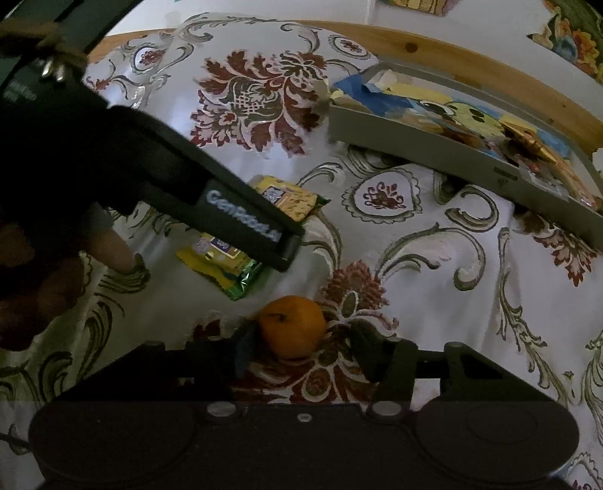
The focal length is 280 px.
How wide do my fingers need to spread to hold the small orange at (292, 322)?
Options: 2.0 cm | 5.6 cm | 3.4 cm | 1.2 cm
3.4 cm

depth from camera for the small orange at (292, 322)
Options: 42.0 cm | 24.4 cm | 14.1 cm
14.1 cm

